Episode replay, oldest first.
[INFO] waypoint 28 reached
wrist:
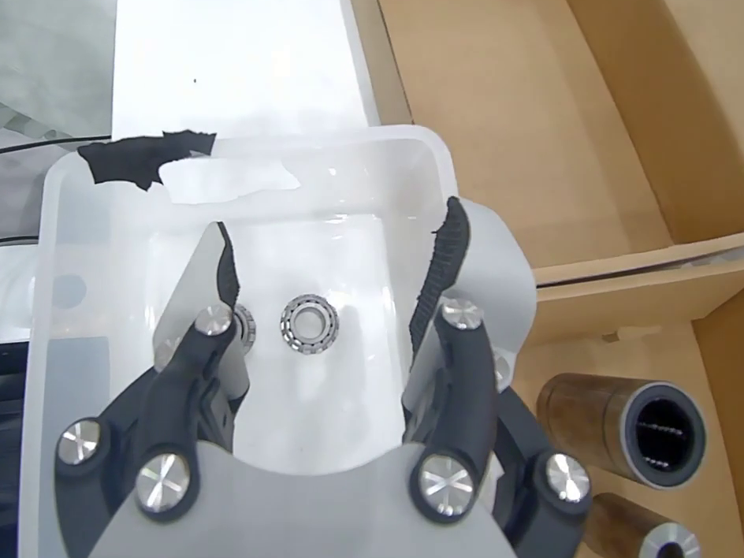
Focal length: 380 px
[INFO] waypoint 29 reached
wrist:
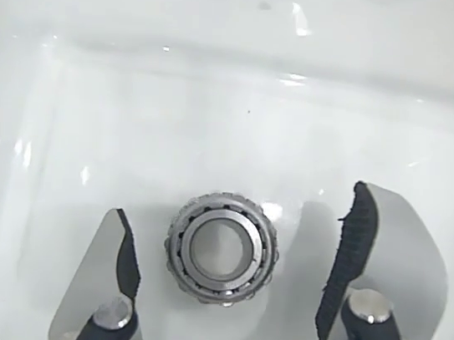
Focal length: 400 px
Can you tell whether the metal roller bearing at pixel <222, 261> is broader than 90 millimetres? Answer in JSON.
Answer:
{"estimate": false}
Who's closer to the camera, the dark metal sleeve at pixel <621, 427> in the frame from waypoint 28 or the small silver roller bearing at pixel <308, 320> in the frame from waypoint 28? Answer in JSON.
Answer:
{"estimate": "dark metal sleeve"}
